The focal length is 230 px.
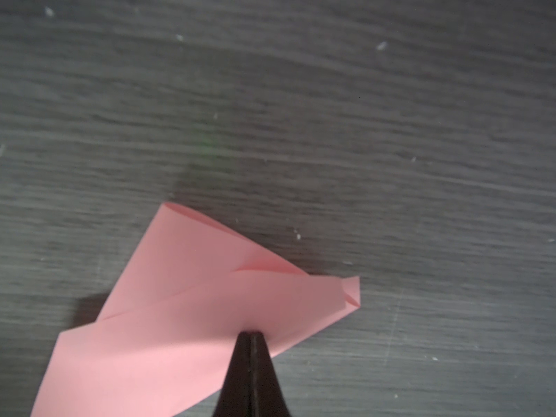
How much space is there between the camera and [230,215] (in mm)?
77

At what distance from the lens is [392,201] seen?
8.3 centimetres

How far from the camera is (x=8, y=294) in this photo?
0.244ft

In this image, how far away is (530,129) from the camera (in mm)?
82

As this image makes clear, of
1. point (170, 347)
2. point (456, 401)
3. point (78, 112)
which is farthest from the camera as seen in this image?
point (456, 401)

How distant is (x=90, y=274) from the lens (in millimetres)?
76

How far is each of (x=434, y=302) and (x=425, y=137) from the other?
62mm

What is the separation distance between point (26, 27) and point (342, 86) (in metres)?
0.085

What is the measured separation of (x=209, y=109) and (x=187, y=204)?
0.094 feet

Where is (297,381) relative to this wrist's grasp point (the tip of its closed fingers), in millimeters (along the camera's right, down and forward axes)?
(19, 20, 11)

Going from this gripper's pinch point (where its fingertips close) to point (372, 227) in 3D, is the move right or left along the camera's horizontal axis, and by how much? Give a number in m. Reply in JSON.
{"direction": "right", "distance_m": 0.043}

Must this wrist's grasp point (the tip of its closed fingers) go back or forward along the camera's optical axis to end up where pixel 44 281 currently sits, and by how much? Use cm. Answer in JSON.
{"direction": "back", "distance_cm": 1.8}

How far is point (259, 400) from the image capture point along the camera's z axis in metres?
0.060

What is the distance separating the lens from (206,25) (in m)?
0.060

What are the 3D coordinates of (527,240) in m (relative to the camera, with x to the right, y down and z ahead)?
(0.090, 0.011, 0.095)

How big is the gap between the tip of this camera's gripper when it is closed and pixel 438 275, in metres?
0.076

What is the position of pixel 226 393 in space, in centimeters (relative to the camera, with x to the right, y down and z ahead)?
(-1.4, 4.7, 6.2)

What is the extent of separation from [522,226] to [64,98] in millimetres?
154

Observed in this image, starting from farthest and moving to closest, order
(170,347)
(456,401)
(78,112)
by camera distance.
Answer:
1. (456,401)
2. (170,347)
3. (78,112)

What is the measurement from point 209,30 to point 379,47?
47 mm

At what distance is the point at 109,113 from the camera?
0.063 metres

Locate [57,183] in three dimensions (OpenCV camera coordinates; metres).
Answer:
(-0.069, -0.007, 0.066)

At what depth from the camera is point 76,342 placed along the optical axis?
81mm

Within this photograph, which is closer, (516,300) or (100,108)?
(100,108)

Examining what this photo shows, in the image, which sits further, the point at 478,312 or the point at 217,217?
the point at 478,312

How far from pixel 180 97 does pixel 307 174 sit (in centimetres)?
4.4
